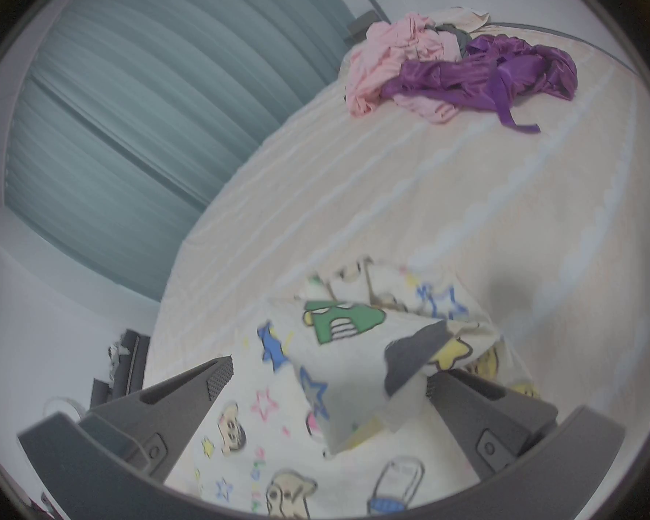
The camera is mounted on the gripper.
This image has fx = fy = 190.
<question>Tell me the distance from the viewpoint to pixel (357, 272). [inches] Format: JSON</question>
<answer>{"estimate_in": 5.1}</answer>
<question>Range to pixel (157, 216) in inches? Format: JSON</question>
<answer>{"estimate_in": 47.1}</answer>
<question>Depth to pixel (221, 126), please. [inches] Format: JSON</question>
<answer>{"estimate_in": 38.6}</answer>
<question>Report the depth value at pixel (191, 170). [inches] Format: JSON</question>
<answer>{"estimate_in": 43.2}</answer>
